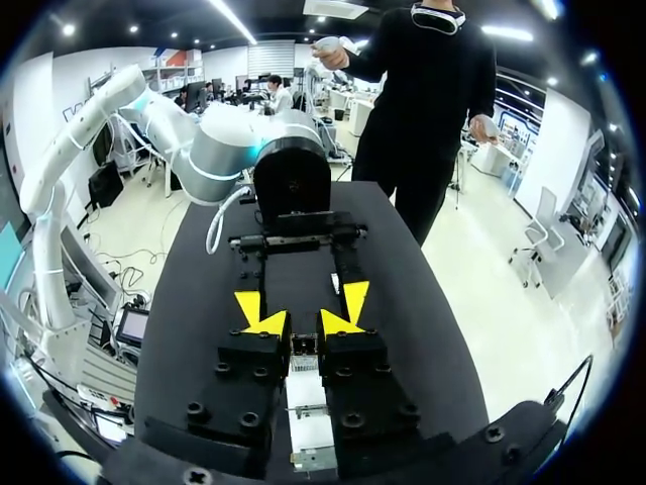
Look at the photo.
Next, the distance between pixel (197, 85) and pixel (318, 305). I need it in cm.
285 centimeters
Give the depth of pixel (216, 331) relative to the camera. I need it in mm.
351 millimeters
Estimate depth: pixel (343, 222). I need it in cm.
20 centimeters
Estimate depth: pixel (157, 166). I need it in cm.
249 centimeters
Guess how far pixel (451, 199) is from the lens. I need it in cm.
226 centimeters
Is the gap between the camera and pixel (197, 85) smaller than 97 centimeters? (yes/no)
No
